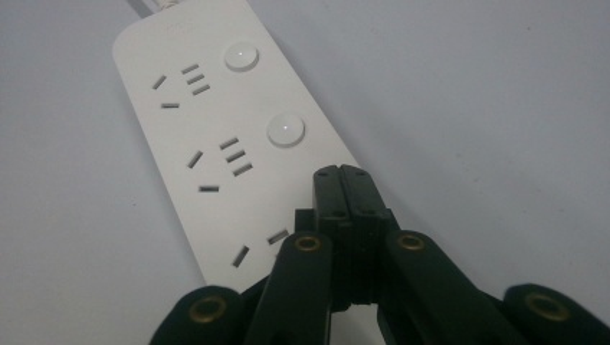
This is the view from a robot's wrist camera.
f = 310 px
Question: I want to know how far the surface at column 81, row 283 is from the camera.
Answer: 5.3 inches

Question: depth from camera for the surface at column 589, row 122
Answer: 6.1 inches

Question: Let me know the depth of the surface at column 41, row 250.
Answer: 5.6 inches

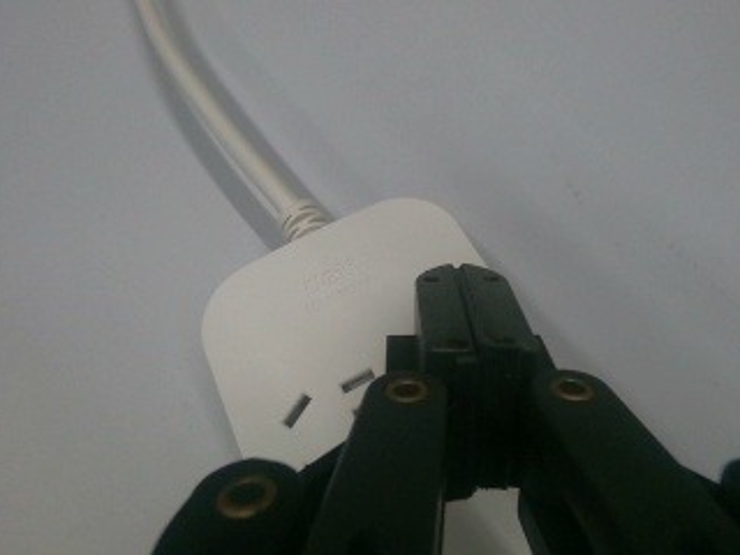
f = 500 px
Question: I want to know how far the surface at column 176, row 160 is from the camera.
Answer: 7.3 inches

Question: depth from camera for the surface at column 713, row 306
Answer: 5.4 inches

Question: Let me know the depth of the surface at column 579, row 56.
Answer: 7.2 inches

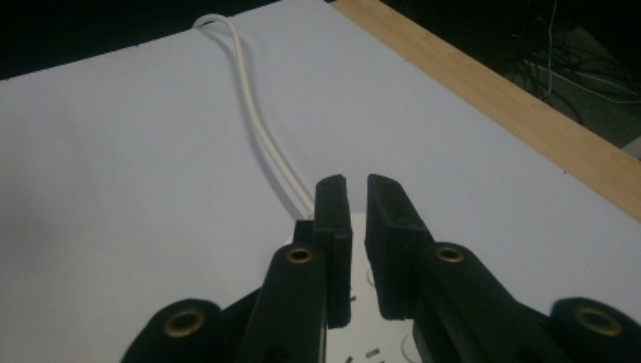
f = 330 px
Question: I want to know how far the surface at column 519, row 67 is from the camera.
Answer: 65.0 inches

Question: depth from camera for the surface at column 606, row 126
Answer: 55.6 inches

Question: Let me know the depth of the surface at column 357, row 64.
Answer: 14.8 inches

